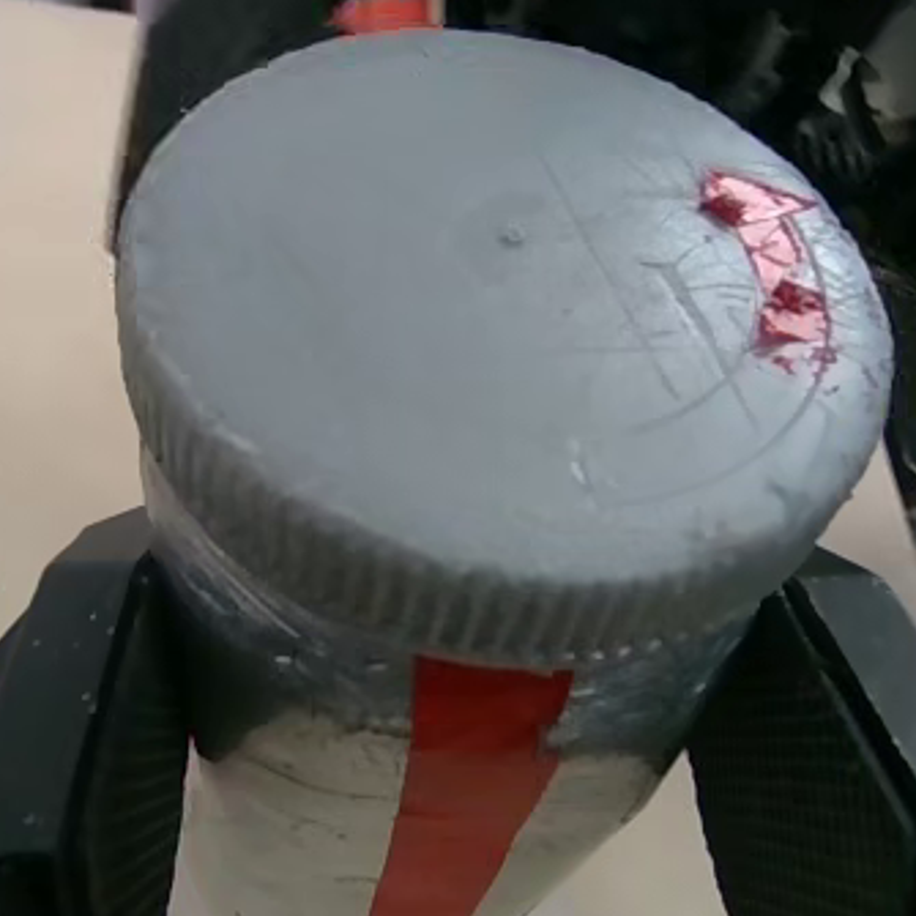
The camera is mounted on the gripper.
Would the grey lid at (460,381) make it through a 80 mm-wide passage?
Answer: Yes.
